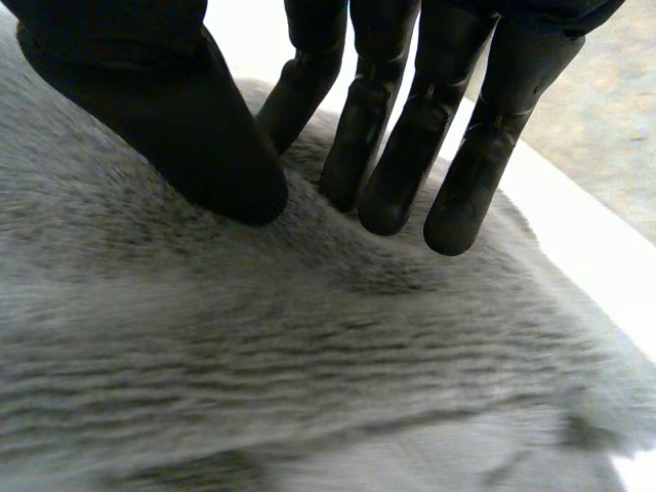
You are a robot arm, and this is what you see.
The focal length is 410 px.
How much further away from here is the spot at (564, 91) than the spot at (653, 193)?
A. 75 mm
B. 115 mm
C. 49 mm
B
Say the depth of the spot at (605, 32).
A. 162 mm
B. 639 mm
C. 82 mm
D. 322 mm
B
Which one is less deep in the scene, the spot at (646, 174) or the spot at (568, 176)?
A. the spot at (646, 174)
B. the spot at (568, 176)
A
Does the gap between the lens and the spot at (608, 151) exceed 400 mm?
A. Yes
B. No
A
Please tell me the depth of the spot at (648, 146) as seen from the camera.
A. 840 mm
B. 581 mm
B
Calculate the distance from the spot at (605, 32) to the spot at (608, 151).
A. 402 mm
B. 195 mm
B
